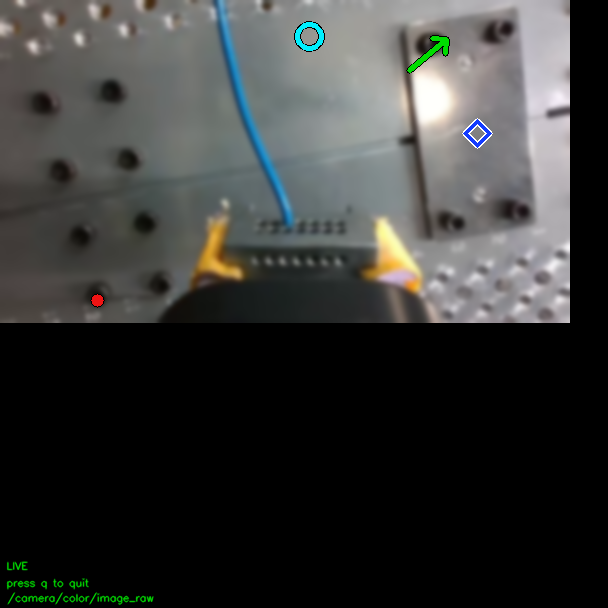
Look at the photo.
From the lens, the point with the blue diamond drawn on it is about 0.195 m away.
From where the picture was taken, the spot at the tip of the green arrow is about 0.189 m away.
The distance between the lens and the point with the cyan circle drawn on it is 0.192 m.
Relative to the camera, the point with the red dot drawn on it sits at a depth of 0.206 m.
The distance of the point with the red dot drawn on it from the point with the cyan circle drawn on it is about 0.158 m.
